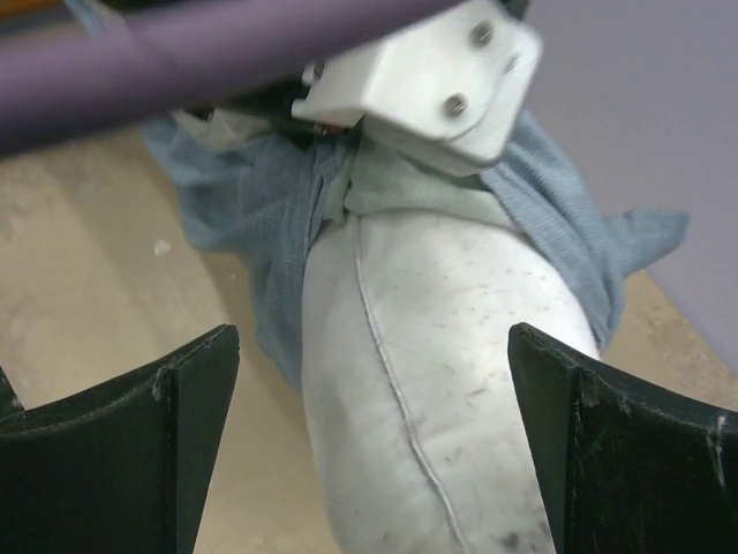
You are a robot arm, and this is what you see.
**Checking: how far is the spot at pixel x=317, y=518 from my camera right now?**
Around 43.4 centimetres.

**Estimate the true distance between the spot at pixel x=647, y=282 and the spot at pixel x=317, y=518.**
Around 53.1 centimetres.

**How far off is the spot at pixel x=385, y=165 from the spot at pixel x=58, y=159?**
Around 48.3 centimetres.

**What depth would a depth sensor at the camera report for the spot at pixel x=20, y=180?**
Around 49.0 centimetres.

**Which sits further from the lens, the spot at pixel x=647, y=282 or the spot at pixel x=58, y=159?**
The spot at pixel x=647, y=282.

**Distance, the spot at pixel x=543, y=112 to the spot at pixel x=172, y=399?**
Around 67.0 centimetres.

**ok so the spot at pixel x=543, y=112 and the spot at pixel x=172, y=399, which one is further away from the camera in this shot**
The spot at pixel x=543, y=112.

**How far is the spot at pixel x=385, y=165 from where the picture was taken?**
Around 20.4 centimetres.

